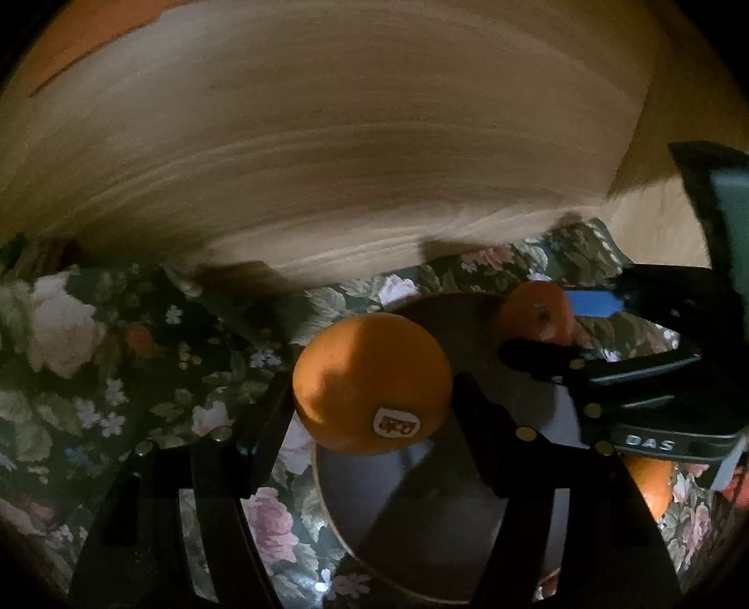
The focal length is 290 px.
- Q: distance between the dark round plate @ <436, 544> and the large orange @ <370, 382>?
- About 10.4 centimeters
- Judging by the image, how wide do you think the large orange @ <370, 382> is?
- About 5.9 centimeters
- Say the depth of the large orange @ <370, 382>.
- About 8.8 centimeters
